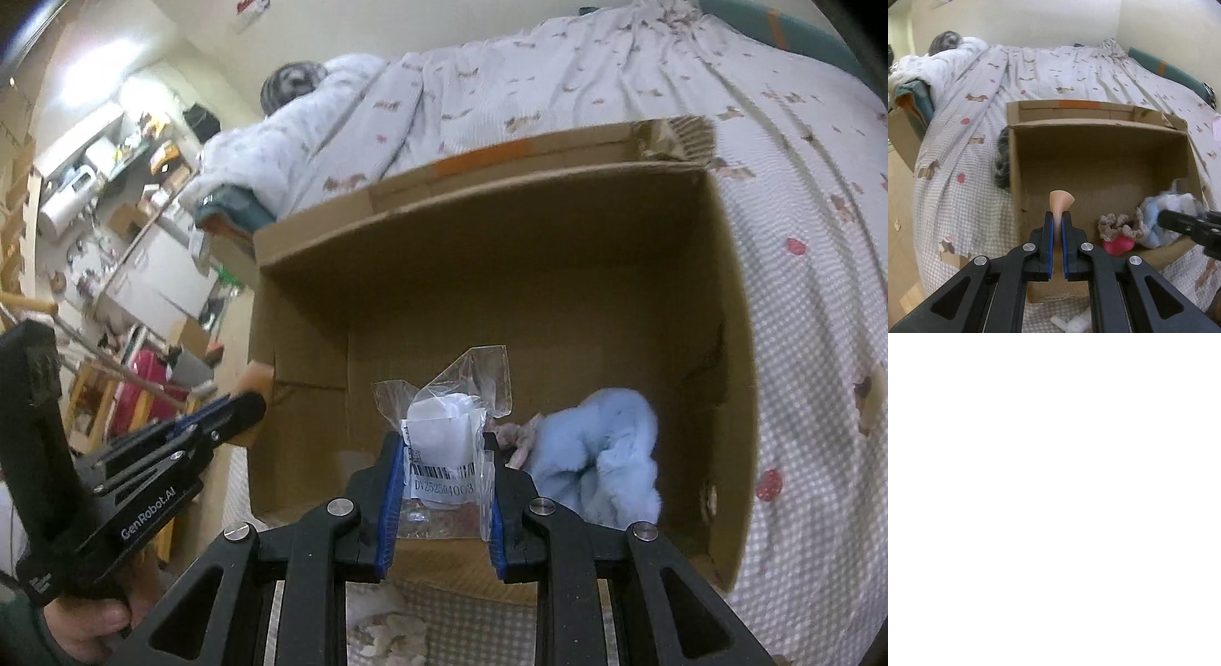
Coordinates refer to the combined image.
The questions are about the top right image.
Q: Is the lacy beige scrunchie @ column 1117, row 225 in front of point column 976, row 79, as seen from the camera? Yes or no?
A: yes
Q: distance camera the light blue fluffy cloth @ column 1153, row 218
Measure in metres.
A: 0.195 metres
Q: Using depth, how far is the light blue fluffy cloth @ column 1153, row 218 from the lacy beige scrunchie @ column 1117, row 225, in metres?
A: 0.059 metres
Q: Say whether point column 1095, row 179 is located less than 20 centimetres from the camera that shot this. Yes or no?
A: no
